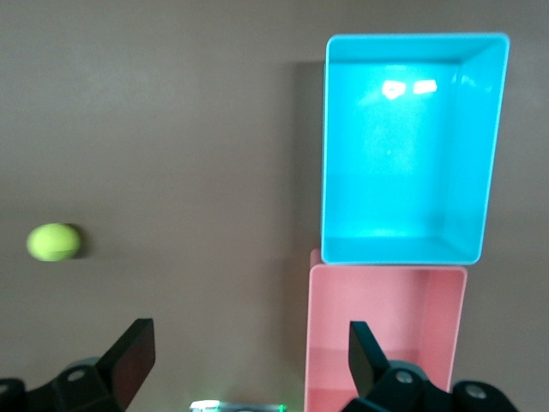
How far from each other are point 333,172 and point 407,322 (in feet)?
1.061

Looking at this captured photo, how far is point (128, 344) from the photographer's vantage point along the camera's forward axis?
0.412 feet

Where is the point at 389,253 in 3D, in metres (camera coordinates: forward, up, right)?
(0.528, -0.074, 0.179)

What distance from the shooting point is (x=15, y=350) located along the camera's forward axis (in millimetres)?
666

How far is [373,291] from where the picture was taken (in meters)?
0.614

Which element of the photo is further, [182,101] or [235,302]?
[235,302]

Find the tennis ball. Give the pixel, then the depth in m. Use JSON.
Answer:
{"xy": [54, 241], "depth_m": 0.562}

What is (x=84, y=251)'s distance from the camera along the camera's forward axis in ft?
2.013

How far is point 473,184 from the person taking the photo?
0.494 m

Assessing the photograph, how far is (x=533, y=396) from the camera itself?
0.661 metres

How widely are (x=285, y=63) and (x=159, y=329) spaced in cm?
54.1

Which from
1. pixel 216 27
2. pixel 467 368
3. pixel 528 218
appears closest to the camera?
pixel 216 27

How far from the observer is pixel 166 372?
671mm

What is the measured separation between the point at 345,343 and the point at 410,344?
0.126m

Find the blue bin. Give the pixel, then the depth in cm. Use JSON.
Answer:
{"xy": [410, 146], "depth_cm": 55.5}

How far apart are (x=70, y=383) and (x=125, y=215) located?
1.764 ft

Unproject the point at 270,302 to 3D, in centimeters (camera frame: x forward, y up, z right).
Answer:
(63.0, -18.1, -1.1)

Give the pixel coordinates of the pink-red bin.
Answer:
[386,342]

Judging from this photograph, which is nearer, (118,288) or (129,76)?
(129,76)

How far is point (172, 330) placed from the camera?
25.51 inches
